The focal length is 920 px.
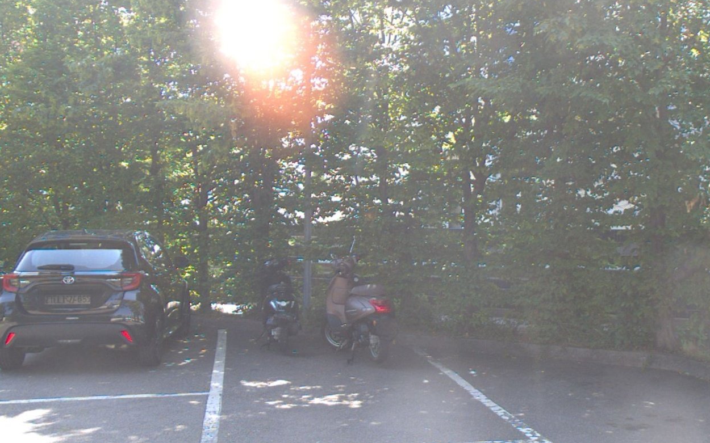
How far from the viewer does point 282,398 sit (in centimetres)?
851

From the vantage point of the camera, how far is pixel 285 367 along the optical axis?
10283mm

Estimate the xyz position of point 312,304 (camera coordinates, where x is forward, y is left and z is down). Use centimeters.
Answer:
(1351, 63, 117)

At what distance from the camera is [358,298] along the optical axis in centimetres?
1019

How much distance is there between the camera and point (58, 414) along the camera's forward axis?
7956 millimetres

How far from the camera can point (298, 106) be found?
1211 cm

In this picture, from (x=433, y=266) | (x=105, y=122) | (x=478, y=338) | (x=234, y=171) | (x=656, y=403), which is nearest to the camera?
(x=656, y=403)

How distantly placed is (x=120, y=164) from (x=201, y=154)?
2.13m

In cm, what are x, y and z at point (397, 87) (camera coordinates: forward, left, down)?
(1129, -53, -157)

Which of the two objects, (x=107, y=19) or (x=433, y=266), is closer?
(x=433, y=266)

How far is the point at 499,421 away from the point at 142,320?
4.46 meters

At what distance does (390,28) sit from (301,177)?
3283mm

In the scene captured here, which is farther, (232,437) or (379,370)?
(379,370)

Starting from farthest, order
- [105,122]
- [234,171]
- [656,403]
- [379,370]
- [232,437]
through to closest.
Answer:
[105,122] → [234,171] → [379,370] → [656,403] → [232,437]

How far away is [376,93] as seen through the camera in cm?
1216

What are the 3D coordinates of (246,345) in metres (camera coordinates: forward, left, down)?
(12.01, 1.40, 1.54)

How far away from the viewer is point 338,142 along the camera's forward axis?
1336 centimetres

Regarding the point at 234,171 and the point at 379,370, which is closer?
the point at 379,370

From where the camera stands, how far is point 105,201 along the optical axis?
50.6 ft

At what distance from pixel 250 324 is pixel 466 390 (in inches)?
225

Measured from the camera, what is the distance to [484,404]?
7951 millimetres

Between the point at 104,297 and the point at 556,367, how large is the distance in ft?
16.3

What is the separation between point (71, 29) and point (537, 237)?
853cm
